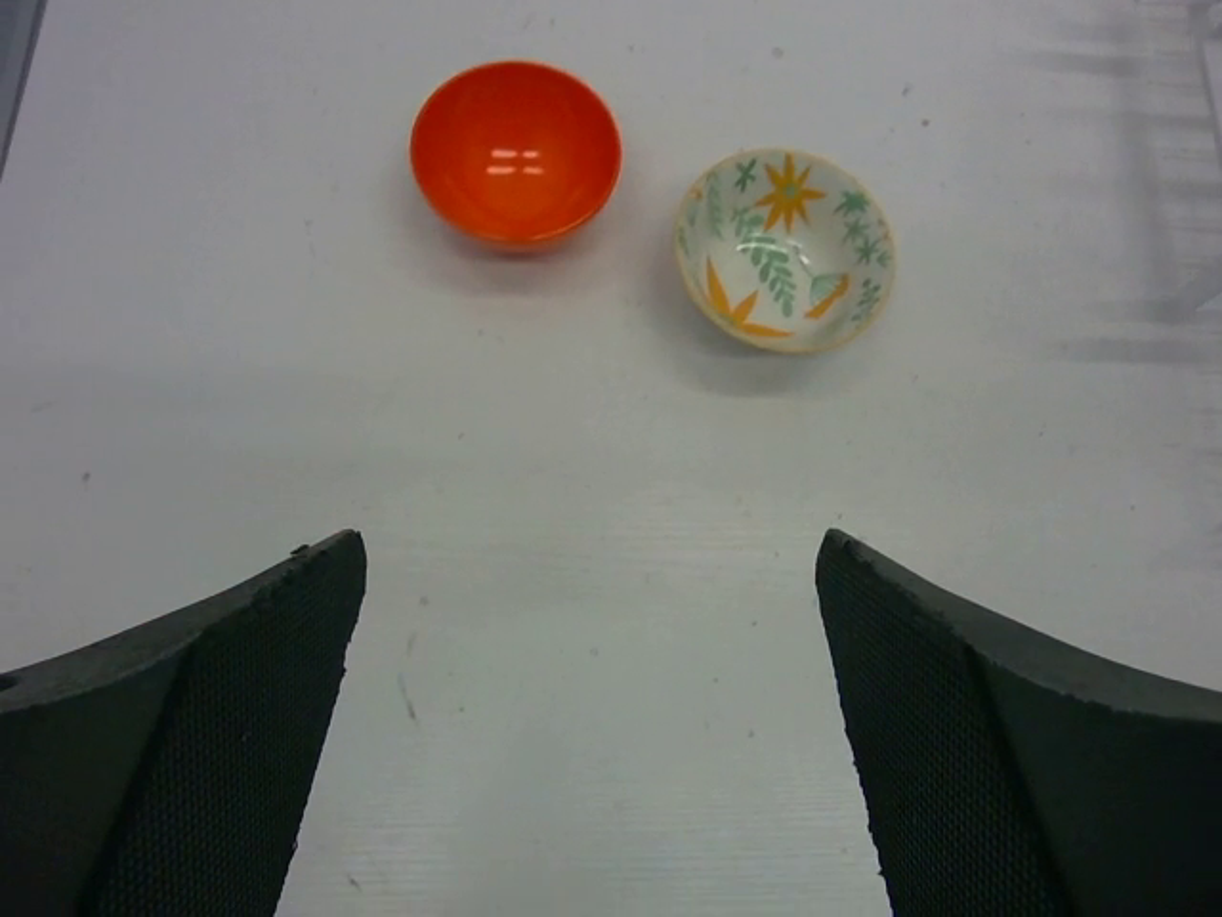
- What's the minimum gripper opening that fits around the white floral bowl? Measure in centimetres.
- about 11.9 cm
